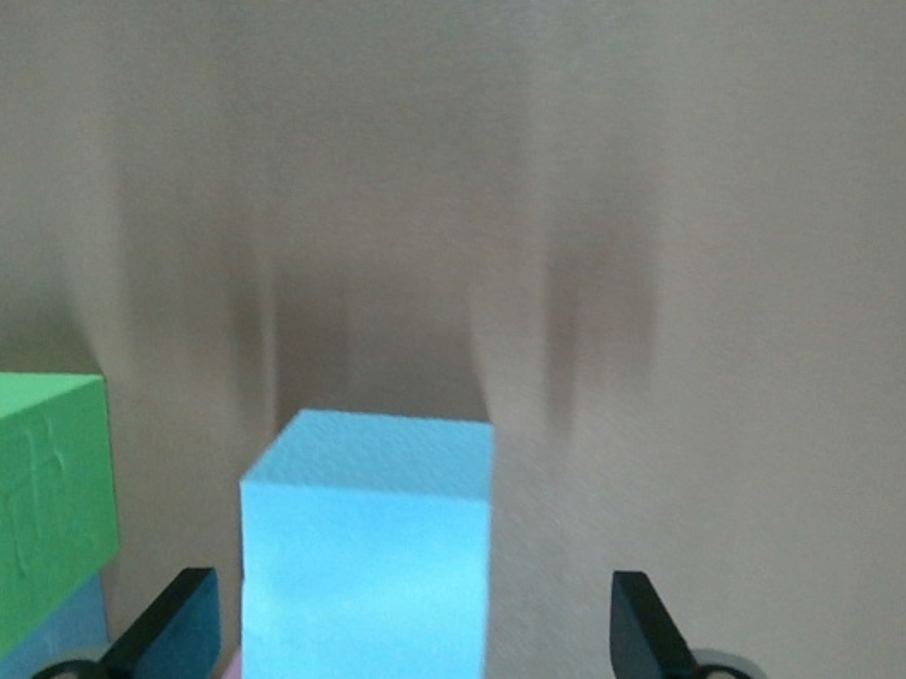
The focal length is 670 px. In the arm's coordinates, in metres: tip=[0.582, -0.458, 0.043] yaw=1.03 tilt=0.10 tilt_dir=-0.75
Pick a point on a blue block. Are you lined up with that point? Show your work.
Blue block: at (369, 566)
Where the gripper would land: (414, 609)
Error right in the image ~ -0.008 m
Error up in the image ~ 0.019 m
Image right, in the arm's axes = (cos(yaw), sin(yaw)) = (cos(1.03), sin(1.03)) = (0.515, 0.857)
Image up, in the arm's axes = (-sin(yaw), cos(yaw)) = (-0.857, 0.515)
Move = error right * image right + error up * image up = -0.008 * (0.515, 0.857) + 0.019 * (-0.857, 0.515) = (-0.020, 0.003) m
Target = tip + move = (0.582, -0.458) + (-0.020, 0.003) = (0.562, -0.455) m
Length of the move = sqrt((-0.020)**2 + 0.003**2) = 0.02022 m
Lined up (within 0.02 m)? 0.02022 >= 0.02, so no
